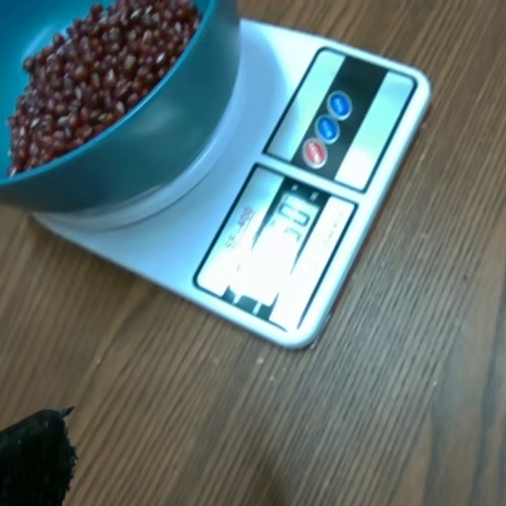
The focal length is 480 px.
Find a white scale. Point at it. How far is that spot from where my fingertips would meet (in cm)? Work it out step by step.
Where the fingertips would meet: at (303, 439), depth ≈ 9.5 cm
White scale: at (241, 236), depth ≈ 22.9 cm
Ahead = object depth - fingertip depth = 22.9 - 9.5 = 13.4 cm
Right of the fingertips ≈ -3.1 cm
Down from the fingertips ≈ -4.9 cm
Distance = √(ahead² + right² + down²) = √(13.4² + (-3.1)² + (-4.9)²) = 14.6 cm
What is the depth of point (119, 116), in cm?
21.8
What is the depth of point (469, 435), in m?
0.199
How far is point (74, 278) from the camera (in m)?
0.267
